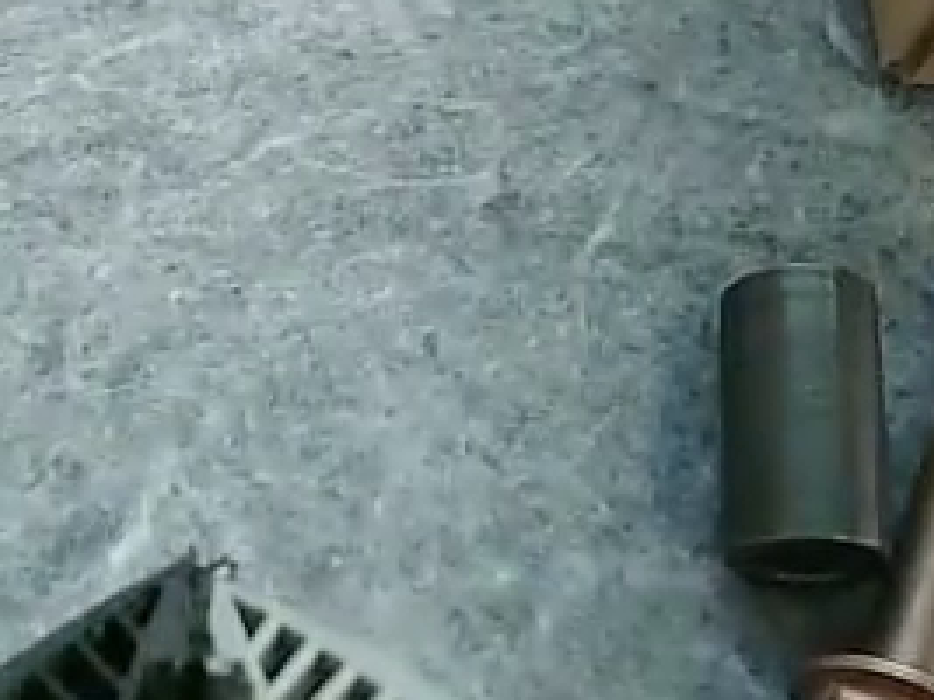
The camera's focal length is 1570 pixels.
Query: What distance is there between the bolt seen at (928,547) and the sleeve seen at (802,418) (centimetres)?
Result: 2.0 centimetres.
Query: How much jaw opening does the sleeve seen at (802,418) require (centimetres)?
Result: 1.7 centimetres.
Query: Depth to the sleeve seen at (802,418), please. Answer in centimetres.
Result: 17.3 centimetres.
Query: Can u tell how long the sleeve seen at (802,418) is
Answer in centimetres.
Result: 3.6 centimetres.
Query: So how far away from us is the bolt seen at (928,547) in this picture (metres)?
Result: 0.173 metres.
